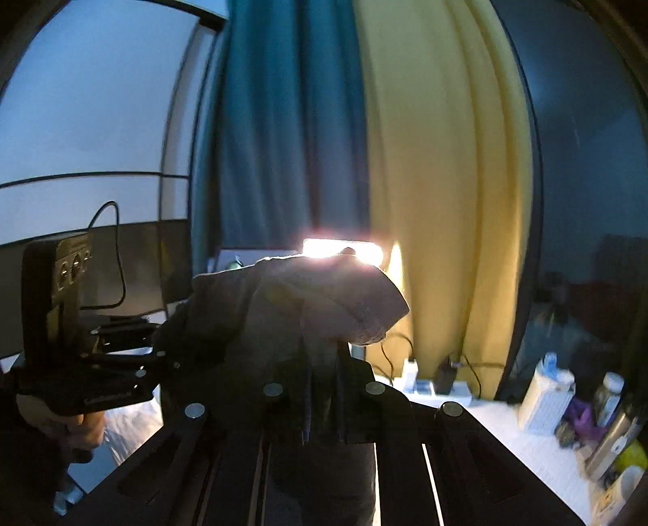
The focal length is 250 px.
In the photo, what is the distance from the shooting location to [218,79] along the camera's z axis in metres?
0.54

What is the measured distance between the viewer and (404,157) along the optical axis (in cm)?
40.5

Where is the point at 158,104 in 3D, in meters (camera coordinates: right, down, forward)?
(-0.438, -0.462, 0.436)

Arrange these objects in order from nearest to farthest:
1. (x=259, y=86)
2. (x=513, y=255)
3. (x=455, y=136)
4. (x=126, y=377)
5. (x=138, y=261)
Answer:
(x=126, y=377), (x=513, y=255), (x=455, y=136), (x=138, y=261), (x=259, y=86)

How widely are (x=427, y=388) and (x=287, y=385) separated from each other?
53.0 centimetres

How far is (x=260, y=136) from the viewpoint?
0.63 m

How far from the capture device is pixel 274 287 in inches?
4.96

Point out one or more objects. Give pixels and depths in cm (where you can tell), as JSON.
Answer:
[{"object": "white woven basket", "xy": [545, 399]}, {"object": "white power strip", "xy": [442, 394], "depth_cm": 46.8}]

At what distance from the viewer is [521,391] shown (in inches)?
15.35

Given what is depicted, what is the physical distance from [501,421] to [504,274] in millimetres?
325

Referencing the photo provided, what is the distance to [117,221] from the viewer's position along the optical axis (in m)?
0.43

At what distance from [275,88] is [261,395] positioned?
743mm

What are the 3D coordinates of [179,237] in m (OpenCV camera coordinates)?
(-0.410, -0.112, 0.623)

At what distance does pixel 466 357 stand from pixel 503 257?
23.8 centimetres

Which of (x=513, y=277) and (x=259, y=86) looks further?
(x=259, y=86)

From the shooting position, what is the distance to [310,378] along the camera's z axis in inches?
3.46

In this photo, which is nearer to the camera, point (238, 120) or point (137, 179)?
point (137, 179)

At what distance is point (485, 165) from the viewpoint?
35.6 centimetres
